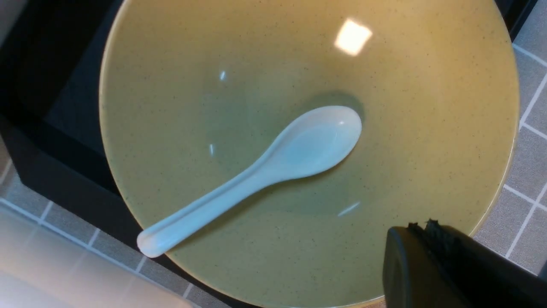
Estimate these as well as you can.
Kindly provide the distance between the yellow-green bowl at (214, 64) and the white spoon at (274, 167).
Around 7.6 centimetres
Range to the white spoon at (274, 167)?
Around 25.2 centimetres
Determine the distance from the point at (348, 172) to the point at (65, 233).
Around 21.0 centimetres
